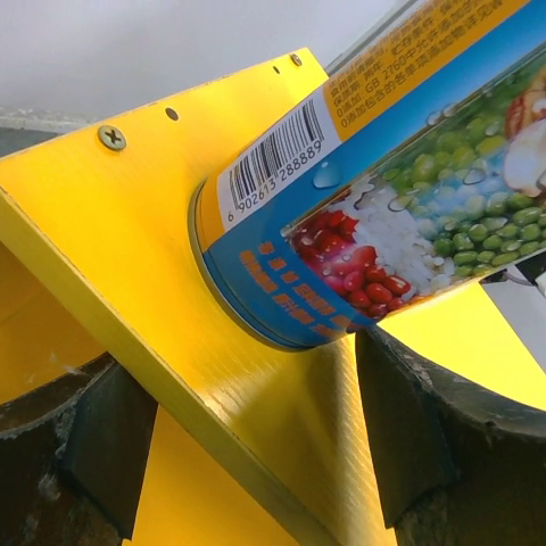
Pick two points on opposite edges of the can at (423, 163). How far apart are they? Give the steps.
Physical span ≈ 5.3 cm
Opposite edges: (373, 46), (473, 277)
Span in the image = √((473 - 373)² + (277 - 46)²) = 252 px
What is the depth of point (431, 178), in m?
0.086
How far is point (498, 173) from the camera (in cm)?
8.1
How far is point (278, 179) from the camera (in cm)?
10.2
